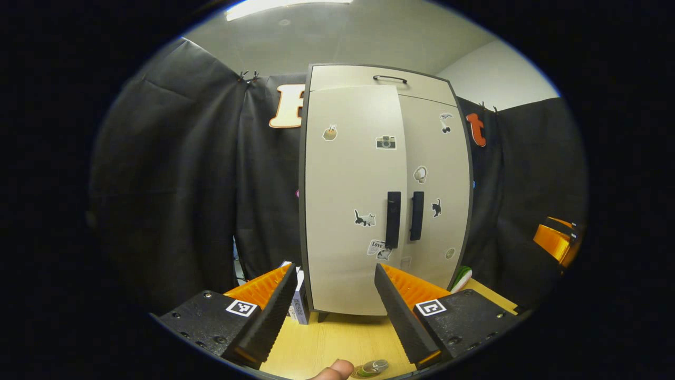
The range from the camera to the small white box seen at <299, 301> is 44.1 centimetres.
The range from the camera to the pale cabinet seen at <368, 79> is 41.0 centimetres.
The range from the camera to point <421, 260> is 38.1 centimetres.
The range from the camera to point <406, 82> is 40.3 centimetres.
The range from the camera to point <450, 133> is 35.8 centimetres.
